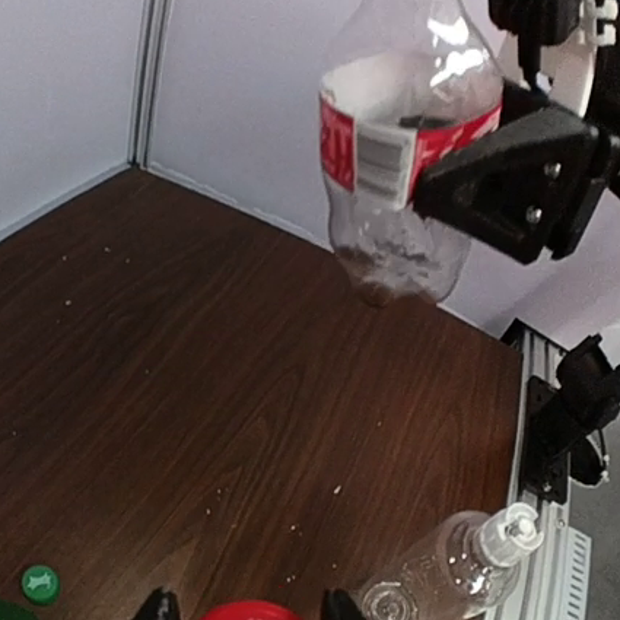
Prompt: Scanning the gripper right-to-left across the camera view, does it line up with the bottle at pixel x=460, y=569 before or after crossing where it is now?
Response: before

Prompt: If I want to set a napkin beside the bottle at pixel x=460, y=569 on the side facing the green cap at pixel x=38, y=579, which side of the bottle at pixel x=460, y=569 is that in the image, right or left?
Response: left

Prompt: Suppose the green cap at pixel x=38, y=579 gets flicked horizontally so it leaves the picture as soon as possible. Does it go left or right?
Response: left

